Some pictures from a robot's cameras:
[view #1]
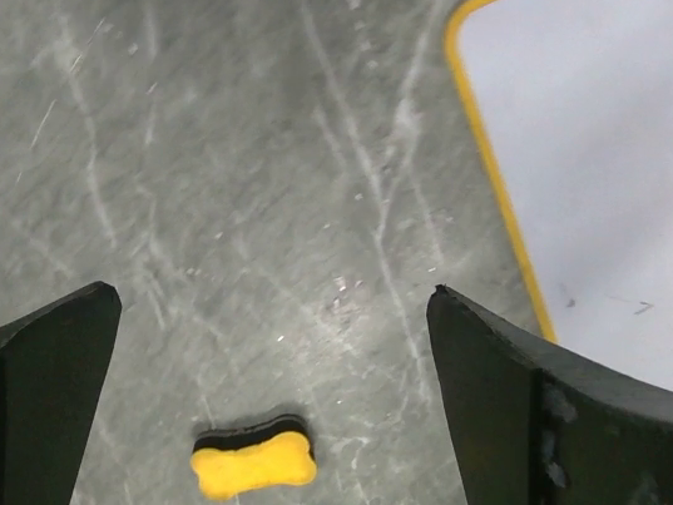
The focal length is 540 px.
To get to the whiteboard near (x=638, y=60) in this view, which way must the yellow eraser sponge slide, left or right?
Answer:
right
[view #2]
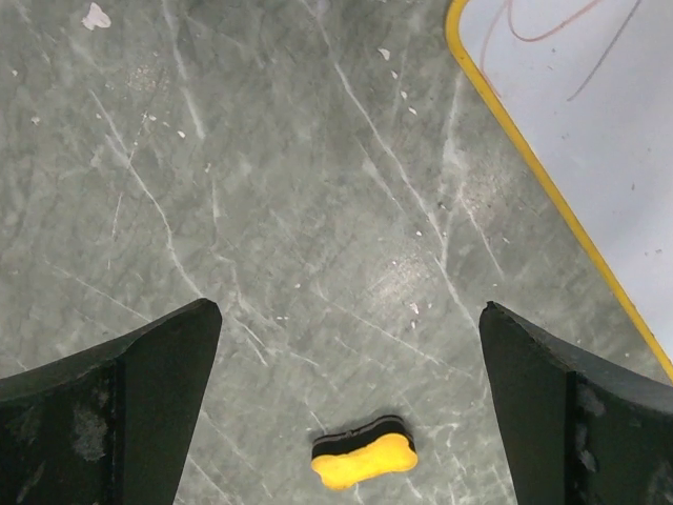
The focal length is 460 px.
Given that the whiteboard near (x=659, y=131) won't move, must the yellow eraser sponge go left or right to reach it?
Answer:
right
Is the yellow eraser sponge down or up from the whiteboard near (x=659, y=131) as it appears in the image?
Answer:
down
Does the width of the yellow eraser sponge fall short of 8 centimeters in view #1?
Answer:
yes
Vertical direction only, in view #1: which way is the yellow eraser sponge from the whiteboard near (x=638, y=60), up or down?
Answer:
down
